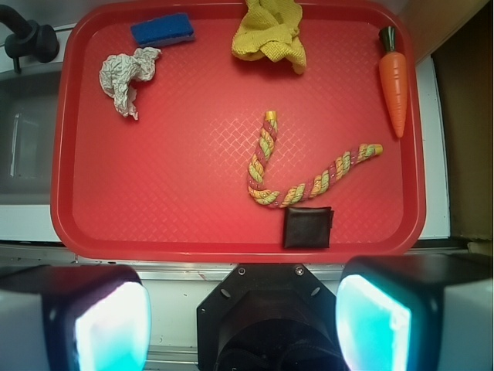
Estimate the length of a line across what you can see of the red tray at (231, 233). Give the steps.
Real size ≈ 42.4 cm
Edge pixels: (56, 131), (420, 131)
Size in the image = 420 - 56 = 364 px
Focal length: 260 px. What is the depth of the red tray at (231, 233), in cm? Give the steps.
Depth = focal length · real size / size in the image = 260 · 42.4 / 364 = 30.3 cm
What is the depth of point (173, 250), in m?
0.281
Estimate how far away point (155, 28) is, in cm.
30.2
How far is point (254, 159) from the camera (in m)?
0.286
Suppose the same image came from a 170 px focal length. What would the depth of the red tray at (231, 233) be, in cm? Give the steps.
Depth = focal length · real size / size in the image = 170 · 42.4 / 364 = 19.8 cm
